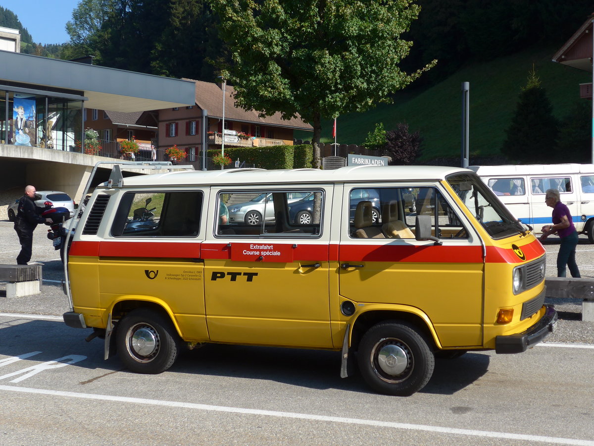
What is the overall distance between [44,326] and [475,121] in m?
59.7

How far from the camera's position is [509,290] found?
5.53 meters

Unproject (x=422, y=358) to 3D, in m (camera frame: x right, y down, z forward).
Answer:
(1.12, 1.20, 5.75)

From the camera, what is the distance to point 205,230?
21.4ft

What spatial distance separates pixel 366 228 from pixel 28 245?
30.6 feet

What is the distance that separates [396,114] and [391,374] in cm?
7223

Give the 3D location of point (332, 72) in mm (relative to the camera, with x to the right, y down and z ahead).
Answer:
(901, -3784, 16281)

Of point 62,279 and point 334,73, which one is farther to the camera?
point 334,73

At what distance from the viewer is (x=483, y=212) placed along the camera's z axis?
6.04 meters

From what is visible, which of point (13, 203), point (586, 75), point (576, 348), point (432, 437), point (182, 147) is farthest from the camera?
point (182, 147)

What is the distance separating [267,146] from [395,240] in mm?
48777

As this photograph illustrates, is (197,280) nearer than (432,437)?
No

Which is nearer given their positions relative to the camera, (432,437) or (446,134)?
(432,437)

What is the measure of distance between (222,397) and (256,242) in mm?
1489

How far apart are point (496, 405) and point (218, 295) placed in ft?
9.13

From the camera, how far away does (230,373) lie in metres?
6.93

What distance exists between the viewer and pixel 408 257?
228 inches

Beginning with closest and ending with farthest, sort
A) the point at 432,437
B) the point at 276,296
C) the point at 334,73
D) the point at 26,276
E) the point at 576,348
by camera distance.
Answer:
the point at 432,437, the point at 276,296, the point at 576,348, the point at 26,276, the point at 334,73

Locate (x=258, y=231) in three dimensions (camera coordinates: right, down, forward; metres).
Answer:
(-0.38, 0.09, 6.38)

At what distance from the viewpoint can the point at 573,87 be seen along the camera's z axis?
60.9 metres

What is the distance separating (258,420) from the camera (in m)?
5.36

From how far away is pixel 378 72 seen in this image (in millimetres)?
17062

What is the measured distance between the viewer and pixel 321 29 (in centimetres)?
1662
